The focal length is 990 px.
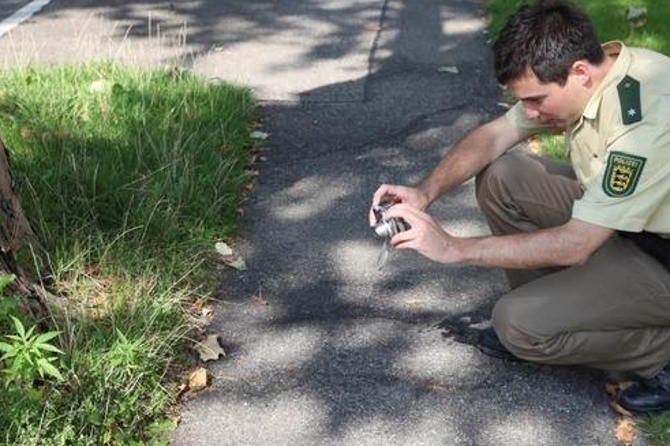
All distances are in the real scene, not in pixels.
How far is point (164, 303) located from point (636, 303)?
1713 millimetres

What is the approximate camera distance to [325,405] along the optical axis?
3439 millimetres

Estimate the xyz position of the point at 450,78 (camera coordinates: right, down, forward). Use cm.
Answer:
(78, -97, 660)

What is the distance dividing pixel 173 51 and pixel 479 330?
3884 mm

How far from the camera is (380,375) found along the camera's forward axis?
3614 mm

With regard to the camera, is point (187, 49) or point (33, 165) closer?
point (33, 165)

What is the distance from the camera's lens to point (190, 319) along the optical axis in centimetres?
386

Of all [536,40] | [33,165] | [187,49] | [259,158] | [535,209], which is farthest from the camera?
[187,49]

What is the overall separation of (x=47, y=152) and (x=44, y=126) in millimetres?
384

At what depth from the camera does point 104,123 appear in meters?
5.16

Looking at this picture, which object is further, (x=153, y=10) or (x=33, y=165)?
(x=153, y=10)

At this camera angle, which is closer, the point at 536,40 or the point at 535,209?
the point at 536,40

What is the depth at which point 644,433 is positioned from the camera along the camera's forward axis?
326 cm

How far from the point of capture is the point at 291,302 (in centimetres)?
411

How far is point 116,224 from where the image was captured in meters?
4.34

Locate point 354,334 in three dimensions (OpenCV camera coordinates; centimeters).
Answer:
(8, 44, 387)

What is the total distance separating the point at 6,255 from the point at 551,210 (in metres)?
1.99

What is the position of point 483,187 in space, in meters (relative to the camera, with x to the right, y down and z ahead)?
(0.58, -0.14, 3.83)

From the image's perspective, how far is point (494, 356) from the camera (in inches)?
146

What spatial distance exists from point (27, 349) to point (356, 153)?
2830 mm

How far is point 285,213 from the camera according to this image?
4870 mm

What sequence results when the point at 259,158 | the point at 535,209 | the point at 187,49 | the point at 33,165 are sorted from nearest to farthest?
the point at 535,209 < the point at 33,165 < the point at 259,158 < the point at 187,49

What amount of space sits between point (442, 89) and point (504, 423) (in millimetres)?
3448
